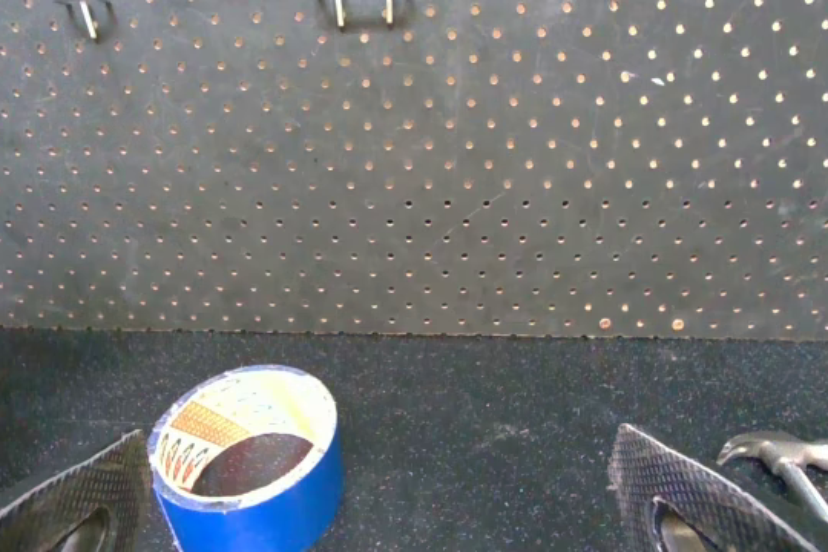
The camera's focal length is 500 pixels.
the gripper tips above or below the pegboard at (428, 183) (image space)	below
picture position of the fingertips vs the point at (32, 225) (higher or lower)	lower
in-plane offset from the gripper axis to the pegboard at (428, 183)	0.027 metres right and 0.027 metres down
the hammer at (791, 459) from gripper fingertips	0.275 metres
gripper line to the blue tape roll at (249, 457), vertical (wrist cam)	0.153 metres down
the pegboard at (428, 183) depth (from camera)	0.333 metres
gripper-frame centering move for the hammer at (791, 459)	0.212 metres right and 0.132 metres down
